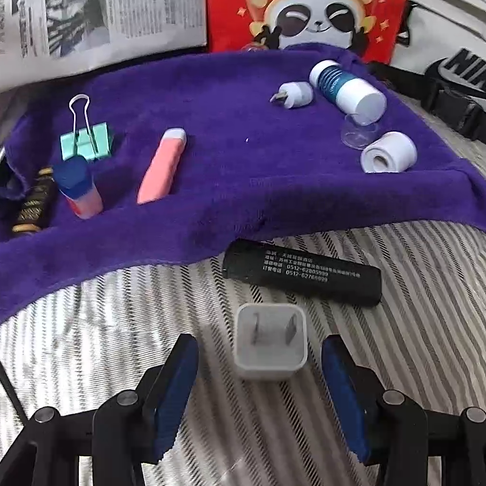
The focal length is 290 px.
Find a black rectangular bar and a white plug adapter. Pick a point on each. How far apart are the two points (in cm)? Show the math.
Black rectangular bar: pixel (301, 272), depth ≈ 13.7 cm
White plug adapter: pixel (271, 341), depth ≈ 10.4 cm
Difference across the image ≈ 2.9 cm
Depth difference = 13.7 - 10.4 = 3.3 cm
Distance = √(difference across the image² + depth difference²) = √(2.9² + 3.3²) = 4.4 cm
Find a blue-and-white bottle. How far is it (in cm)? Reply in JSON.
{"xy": [348, 85], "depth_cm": 20.1}
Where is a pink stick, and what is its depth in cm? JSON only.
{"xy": [161, 167], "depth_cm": 16.5}
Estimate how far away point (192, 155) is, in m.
0.188
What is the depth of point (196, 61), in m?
0.228
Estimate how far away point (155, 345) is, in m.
0.127
